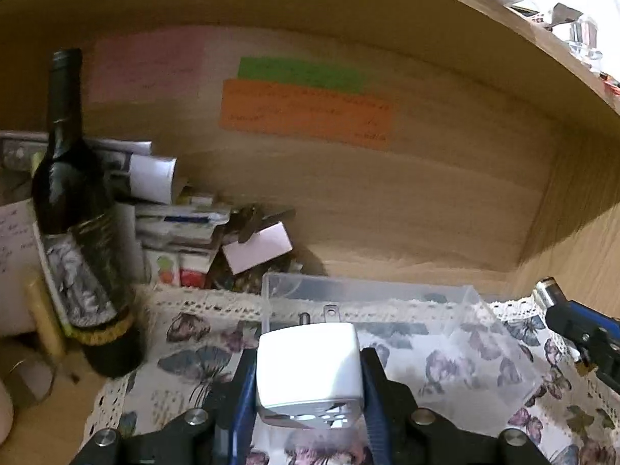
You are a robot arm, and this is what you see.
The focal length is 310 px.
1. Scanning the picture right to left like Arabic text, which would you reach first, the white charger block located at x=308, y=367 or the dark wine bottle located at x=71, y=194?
the white charger block
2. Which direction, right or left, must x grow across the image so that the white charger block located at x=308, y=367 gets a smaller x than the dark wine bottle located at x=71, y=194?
left
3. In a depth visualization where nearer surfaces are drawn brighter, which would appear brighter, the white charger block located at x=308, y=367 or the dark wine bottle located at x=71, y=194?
the white charger block
